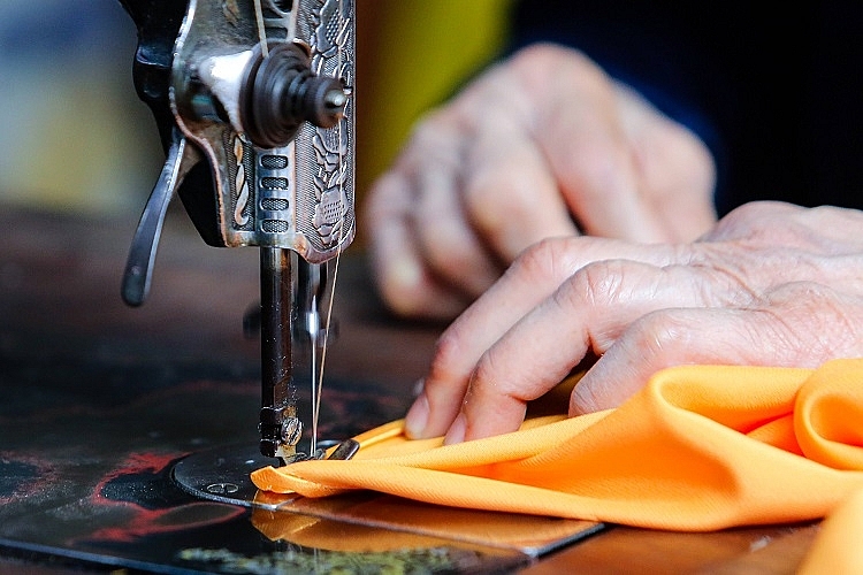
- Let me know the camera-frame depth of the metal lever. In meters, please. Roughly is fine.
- 0.42 m
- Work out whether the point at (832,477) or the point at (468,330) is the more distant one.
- the point at (468,330)
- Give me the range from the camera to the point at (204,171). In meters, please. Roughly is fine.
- 0.43 m
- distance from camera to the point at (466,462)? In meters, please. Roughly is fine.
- 0.43 m
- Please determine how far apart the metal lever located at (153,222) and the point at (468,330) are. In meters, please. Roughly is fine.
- 0.11 m
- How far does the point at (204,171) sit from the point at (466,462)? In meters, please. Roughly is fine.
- 0.10 m
